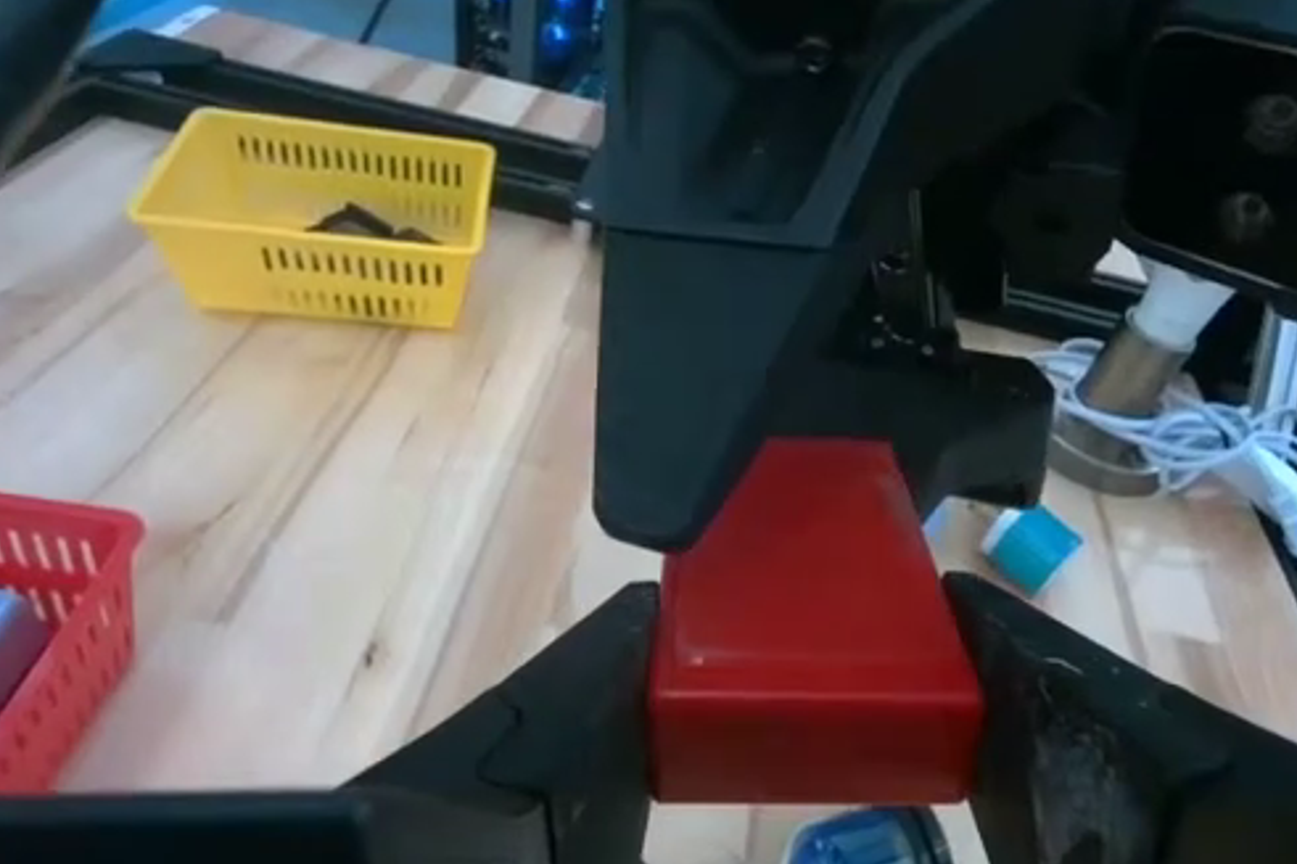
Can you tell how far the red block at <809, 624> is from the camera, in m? Somewhere near 0.096 metres.
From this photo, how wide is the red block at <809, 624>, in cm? My estimate is 3.3 centimetres.
